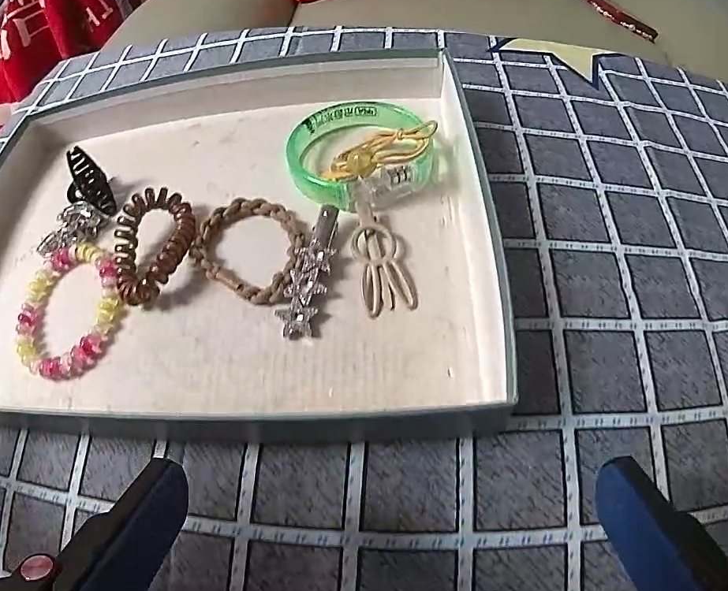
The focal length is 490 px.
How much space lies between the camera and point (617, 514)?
0.087 meters

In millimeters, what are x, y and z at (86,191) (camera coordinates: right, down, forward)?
(-152, -59, 231)

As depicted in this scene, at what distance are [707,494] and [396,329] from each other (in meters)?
0.146

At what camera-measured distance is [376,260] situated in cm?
20.6

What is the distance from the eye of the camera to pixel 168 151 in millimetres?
267

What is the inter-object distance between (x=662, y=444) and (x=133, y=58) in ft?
1.522

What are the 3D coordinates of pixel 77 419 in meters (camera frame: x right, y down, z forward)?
(-0.104, 0.043, 0.150)

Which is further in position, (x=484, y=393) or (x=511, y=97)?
(x=511, y=97)

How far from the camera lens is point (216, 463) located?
0.553ft

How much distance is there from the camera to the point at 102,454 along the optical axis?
6.78 inches

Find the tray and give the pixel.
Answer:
(214, 413)

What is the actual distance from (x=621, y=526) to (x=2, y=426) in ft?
0.802

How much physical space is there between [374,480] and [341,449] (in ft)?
0.055

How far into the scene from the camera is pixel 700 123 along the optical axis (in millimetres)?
268

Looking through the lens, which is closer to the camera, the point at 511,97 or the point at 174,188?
the point at 174,188

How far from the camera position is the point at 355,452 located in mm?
168

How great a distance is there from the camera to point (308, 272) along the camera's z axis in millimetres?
201

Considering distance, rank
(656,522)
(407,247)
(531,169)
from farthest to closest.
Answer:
(531,169)
(407,247)
(656,522)
